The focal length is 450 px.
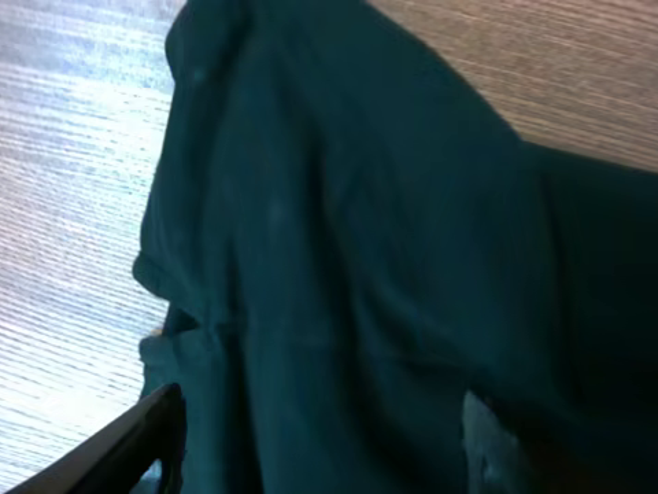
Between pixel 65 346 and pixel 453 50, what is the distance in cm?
18.6

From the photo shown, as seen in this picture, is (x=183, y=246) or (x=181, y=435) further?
(x=183, y=246)

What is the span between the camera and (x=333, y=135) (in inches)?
6.14

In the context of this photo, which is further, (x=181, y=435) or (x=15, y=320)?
(x=15, y=320)

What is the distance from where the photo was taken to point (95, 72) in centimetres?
16.4

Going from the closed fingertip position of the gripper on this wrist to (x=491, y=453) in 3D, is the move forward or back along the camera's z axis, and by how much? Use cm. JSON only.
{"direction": "back", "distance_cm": 1.7}

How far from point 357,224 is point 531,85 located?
7.9cm

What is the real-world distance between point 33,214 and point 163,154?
60mm

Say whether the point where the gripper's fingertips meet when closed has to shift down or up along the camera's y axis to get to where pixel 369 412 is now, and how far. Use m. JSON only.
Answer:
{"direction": "down", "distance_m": 0.027}

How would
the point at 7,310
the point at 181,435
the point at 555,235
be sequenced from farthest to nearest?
the point at 7,310, the point at 555,235, the point at 181,435

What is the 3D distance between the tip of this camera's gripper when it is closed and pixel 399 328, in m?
0.071

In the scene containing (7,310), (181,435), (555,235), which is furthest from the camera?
(7,310)

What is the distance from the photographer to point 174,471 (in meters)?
0.088

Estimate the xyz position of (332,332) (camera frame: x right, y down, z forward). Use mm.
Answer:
(1, 31, 161)

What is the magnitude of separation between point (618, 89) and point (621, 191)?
0.036 m

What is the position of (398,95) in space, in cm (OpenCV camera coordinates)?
(2.4, -5.2, 15.3)

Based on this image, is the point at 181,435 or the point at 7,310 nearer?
the point at 181,435

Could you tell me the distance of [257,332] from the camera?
0.164m

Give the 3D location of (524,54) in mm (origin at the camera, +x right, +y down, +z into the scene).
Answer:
(69, -68, 156)

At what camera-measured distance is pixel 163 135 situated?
0.165m

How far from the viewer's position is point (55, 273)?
0.566ft

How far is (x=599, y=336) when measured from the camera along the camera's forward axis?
156mm

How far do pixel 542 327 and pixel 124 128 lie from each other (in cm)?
16.7

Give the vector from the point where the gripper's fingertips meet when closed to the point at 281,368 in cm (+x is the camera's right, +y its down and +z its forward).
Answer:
(-1.6, 1.1, 6.8)

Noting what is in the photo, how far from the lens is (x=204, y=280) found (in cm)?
16.1

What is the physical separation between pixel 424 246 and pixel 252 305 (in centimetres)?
6.5

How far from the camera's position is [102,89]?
16.5cm
